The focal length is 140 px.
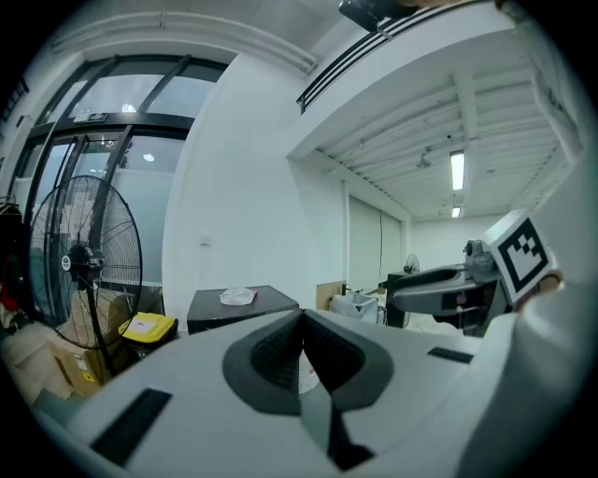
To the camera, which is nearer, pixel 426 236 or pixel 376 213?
pixel 376 213

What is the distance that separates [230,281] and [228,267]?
13.8 centimetres

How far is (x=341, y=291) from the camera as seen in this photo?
2020 millimetres

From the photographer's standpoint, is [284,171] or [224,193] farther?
[284,171]

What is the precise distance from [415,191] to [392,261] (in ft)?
6.894

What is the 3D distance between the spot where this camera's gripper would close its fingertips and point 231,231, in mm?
1352

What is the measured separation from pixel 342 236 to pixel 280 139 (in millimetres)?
1682

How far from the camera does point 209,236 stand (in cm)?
117.5

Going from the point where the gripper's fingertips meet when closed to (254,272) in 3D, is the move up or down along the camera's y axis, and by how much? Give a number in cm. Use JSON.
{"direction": "down", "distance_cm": 27.7}

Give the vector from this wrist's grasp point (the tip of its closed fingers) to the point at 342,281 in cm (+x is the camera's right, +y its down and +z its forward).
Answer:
(68.7, 59.3, 197.4)

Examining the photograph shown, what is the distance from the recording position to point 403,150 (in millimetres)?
1543

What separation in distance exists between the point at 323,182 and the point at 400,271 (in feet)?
13.658

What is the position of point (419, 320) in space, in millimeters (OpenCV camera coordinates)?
(2426, 1618, 2057)

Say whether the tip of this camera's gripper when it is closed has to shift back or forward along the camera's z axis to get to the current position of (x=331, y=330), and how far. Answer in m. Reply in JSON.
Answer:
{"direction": "back", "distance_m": 0.033}

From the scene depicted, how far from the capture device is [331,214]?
6.734 ft

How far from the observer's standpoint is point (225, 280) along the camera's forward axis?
48.29 inches

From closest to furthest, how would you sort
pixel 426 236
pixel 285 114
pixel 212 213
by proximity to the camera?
pixel 212 213
pixel 285 114
pixel 426 236

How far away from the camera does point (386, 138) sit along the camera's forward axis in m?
1.422

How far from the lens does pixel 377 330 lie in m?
0.069

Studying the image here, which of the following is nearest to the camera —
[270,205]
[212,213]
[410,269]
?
[212,213]

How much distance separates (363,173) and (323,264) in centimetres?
185.7

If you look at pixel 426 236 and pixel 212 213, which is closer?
pixel 212 213

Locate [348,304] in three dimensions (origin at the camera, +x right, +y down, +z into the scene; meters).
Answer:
(0.632, 0.816, 1.619)

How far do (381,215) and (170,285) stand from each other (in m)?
4.280

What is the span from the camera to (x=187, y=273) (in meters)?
1.043

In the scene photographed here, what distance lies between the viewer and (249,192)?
54.91 inches

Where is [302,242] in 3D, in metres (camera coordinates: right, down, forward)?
(0.055, 0.027, 1.727)
